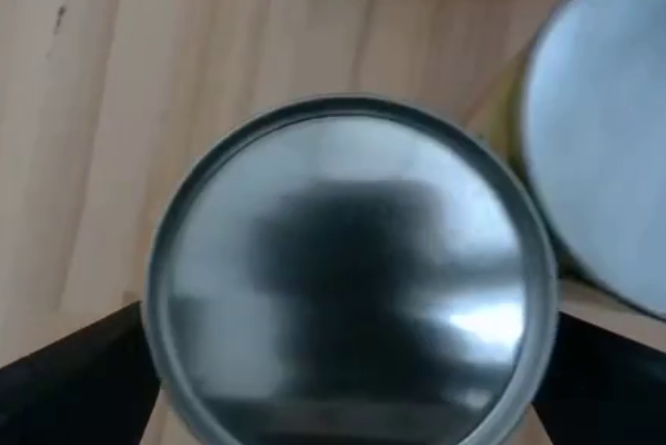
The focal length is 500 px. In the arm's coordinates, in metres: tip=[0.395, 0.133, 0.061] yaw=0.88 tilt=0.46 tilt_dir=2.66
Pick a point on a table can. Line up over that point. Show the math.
Table can: pixel (348, 290)
Going straight down, the gripper lands at: (352, 327)
Gap right in the picture: about 0.000 m
Gap up in the picture: about 0.008 m
Picture right, in the arm's axes = (cos(yaw), sin(yaw)) = (cos(0.88), sin(0.88)) = (0.637, 0.771)
Picture up, in the arm's axes = (-sin(yaw), cos(yaw)) = (-0.771, 0.637)
Move = gap right * picture right + gap up * picture up = 0.000 * (0.637, 0.771) + 0.008 * (-0.771, 0.637) = (-0.006, 0.005) m
New position = tip + move = (0.395, 0.133) + (-0.006, 0.005) = (0.389, 0.138) m
Distance to move = sqrt((-0.006)^2 + 0.005^2) = 0.008 m
Lined up already (within 0.02 m)? 0.008 < 0.02, so yes
